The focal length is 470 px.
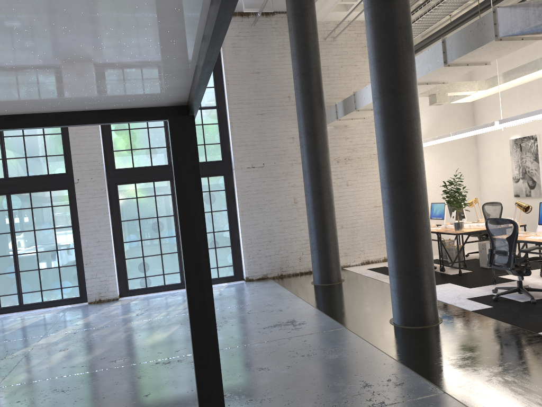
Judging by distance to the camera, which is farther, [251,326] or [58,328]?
[58,328]

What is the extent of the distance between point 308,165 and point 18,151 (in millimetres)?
5438

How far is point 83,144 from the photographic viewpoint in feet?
28.8

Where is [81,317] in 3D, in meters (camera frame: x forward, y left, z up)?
(7.76, 3.14, -1.76)

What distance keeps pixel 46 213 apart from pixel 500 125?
326 inches

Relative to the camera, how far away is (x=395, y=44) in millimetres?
5295

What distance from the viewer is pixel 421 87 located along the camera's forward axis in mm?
6725

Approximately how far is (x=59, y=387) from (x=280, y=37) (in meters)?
7.62

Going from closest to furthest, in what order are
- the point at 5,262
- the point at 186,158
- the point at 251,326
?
the point at 186,158 → the point at 251,326 → the point at 5,262

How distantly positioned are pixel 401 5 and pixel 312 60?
10.2 feet

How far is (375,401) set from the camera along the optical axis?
3.63 m

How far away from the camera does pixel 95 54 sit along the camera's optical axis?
1.86m

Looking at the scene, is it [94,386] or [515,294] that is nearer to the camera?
[94,386]

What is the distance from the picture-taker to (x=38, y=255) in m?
8.92

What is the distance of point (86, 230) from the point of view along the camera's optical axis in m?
8.81

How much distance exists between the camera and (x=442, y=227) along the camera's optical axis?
8700 millimetres

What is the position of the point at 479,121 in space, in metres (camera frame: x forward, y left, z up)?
(10.51, -4.66, 1.99)

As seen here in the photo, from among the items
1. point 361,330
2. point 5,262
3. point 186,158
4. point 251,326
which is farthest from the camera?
point 5,262

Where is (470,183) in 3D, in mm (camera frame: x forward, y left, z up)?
(10649, -4522, 615)

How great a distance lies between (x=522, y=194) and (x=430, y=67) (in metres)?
4.91

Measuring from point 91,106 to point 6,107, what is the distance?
44 cm

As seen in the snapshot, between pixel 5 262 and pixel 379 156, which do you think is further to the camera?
pixel 5 262

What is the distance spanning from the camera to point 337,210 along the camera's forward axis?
391 inches
